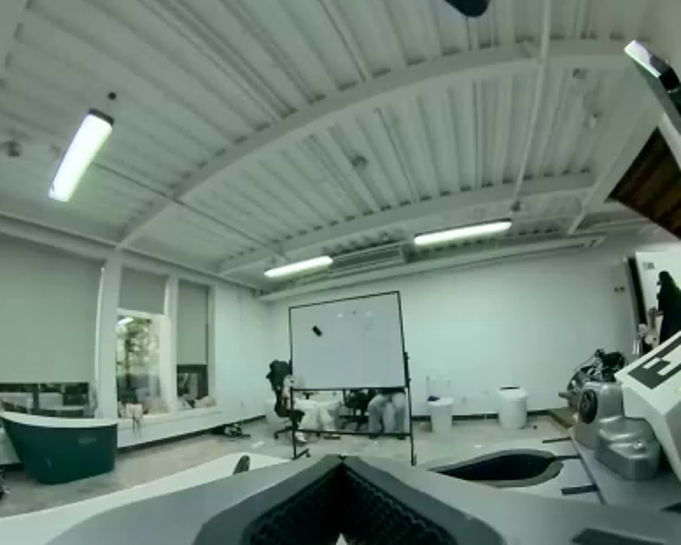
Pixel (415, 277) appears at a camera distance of 459.0 cm.
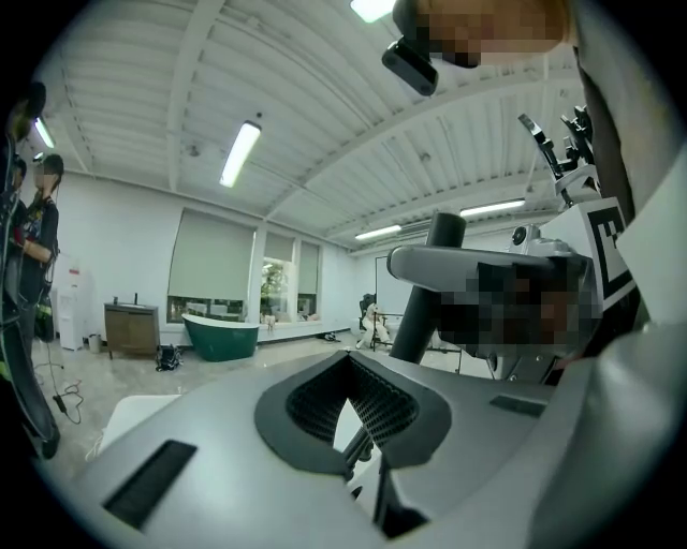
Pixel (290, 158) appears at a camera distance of 190.9 cm.
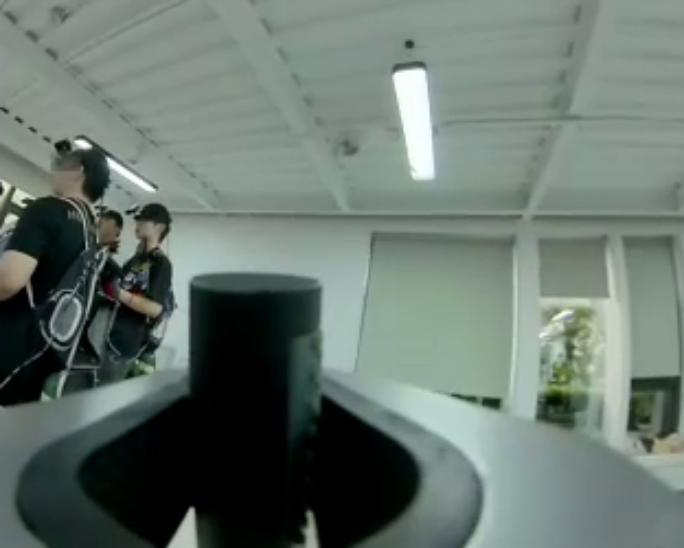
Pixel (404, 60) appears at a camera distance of 185.3 cm.
